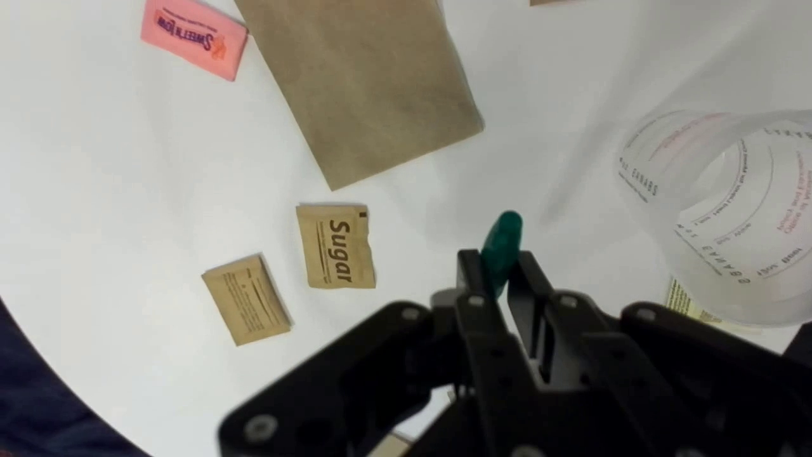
### How wide should I open the fingers to get around the Sugar packet? Give it in mm. Just the number.
45

### How far apart are the cup @ (662, 209) and the Sugar packet @ (336, 245) in real space, point to point? Give it in mm. Just the number.
197

### I want the one farther from the camera, the blue pen or the cup.
cup

